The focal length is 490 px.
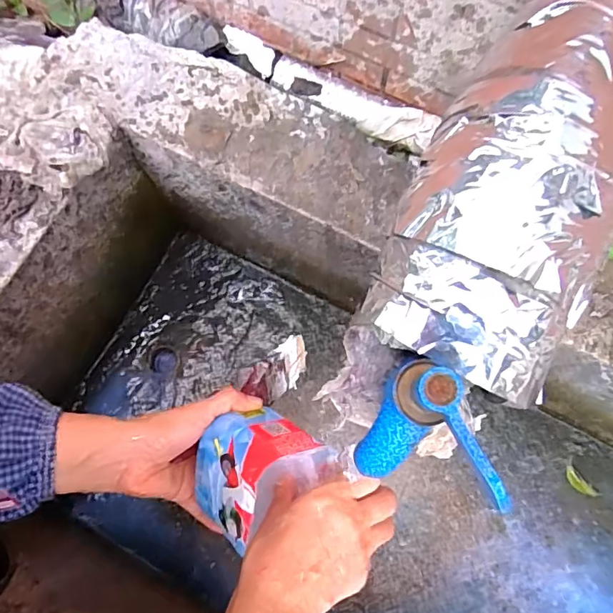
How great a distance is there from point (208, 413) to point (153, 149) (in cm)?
35.6

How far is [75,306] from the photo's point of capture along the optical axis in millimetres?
678

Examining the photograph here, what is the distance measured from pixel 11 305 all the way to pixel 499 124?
21.21 inches

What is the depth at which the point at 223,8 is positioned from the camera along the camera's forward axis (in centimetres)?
75.1

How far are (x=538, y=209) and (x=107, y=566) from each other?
2.284 ft

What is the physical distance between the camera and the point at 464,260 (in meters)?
0.20

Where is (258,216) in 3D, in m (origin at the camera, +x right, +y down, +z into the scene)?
(-0.059, -0.113, 0.614)

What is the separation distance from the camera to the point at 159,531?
731 mm

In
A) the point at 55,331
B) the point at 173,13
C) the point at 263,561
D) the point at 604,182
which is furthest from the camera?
the point at 173,13

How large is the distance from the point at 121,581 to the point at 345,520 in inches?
18.06

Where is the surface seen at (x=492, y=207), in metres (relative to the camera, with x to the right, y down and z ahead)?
(0.073, -0.039, 0.194)

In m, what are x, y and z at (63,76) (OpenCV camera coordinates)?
(-0.289, -0.273, 0.583)

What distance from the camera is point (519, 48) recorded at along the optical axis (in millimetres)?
205

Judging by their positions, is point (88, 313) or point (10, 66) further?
point (10, 66)

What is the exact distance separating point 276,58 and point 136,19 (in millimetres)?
225

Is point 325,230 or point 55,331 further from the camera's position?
point 55,331

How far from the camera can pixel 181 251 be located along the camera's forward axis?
85.3cm

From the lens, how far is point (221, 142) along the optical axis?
564mm

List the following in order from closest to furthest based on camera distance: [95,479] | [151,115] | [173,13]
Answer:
[95,479]
[151,115]
[173,13]

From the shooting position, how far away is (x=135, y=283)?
824 millimetres

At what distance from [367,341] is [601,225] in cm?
10.5

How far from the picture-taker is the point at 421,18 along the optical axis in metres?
0.61

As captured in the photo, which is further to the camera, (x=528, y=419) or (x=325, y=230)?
(x=528, y=419)
